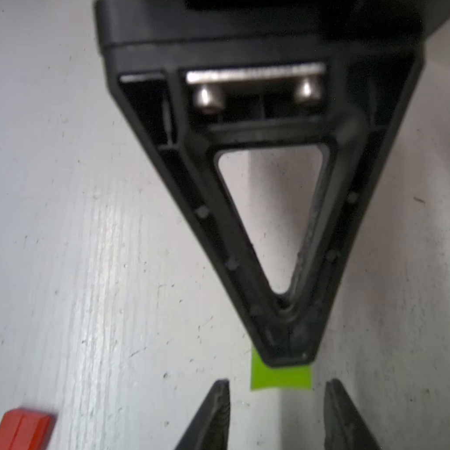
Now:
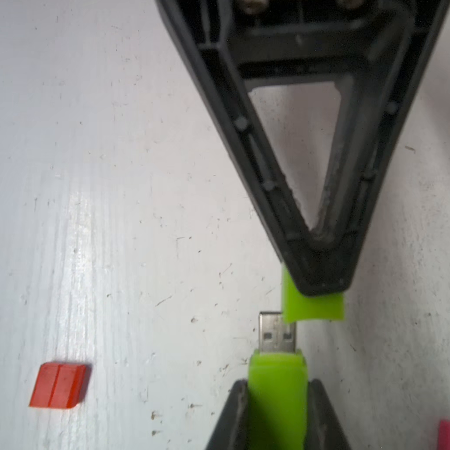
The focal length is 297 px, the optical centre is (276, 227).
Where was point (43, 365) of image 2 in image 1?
[7, 412]
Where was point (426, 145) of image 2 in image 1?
[438, 197]
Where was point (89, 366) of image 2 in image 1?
[54, 416]
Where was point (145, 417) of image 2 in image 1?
out of view
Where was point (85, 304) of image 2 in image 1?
[59, 349]
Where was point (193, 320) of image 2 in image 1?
[166, 375]
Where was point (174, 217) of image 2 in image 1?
[159, 263]
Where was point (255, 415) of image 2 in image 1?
moved
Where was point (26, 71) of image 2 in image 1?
[35, 109]
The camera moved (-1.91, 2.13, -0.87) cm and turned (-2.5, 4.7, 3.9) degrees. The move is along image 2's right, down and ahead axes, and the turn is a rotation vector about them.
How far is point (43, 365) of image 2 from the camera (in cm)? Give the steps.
Match in image 1: (7, 412)
Lens distortion: small, but non-square pixels can throw off triangulation
Depth ≈ 13.0 cm
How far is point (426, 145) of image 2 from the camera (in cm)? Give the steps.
Match in image 1: (438, 197)
Lens distortion: small, but non-square pixels can throw off triangulation
Depth ≈ 21.5 cm
